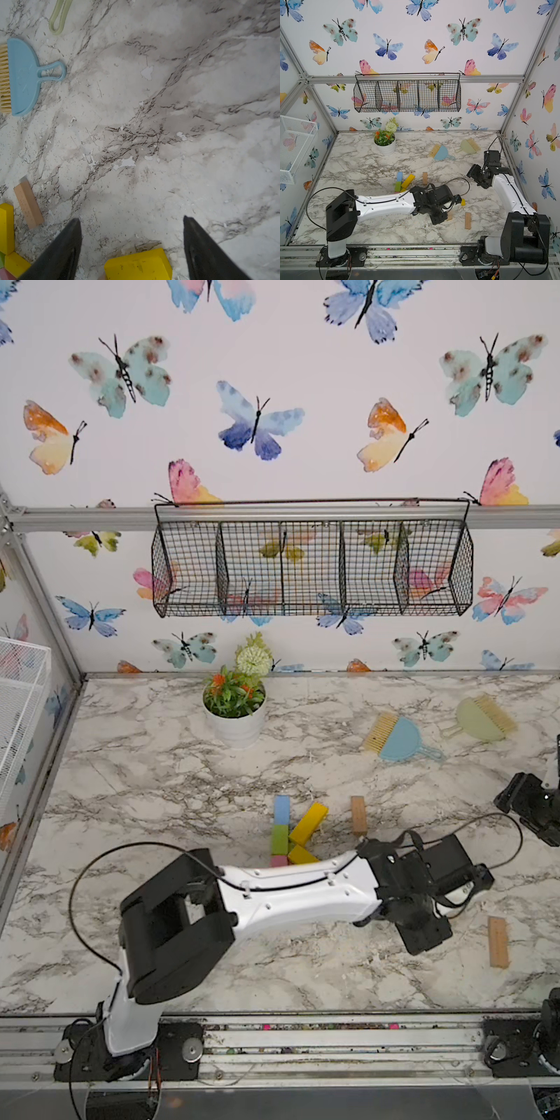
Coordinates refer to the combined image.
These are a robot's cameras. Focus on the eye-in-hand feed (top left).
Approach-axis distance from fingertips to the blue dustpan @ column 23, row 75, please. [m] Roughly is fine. 0.21 m
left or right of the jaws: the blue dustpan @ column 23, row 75 left
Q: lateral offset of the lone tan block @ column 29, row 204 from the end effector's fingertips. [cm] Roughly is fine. left by 17 cm
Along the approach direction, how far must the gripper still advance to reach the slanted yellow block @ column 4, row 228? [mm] 137 mm
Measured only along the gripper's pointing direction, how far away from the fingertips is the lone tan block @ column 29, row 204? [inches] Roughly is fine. 5 in
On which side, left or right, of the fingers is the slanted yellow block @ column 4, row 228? left
